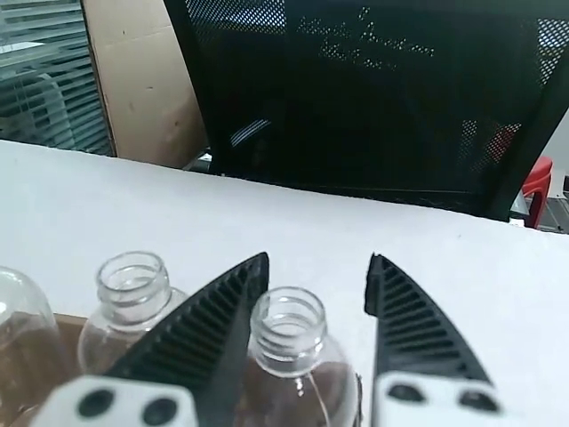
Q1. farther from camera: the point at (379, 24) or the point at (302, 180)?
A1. the point at (302, 180)

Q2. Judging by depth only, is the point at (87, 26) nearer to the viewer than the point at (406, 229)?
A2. no

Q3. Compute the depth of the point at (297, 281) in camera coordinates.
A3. ~29.2 centimetres

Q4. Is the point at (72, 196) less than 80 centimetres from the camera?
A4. yes

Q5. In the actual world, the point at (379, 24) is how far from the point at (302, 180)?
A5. ~24.9 centimetres

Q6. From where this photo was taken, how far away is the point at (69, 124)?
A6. ~102.1 centimetres

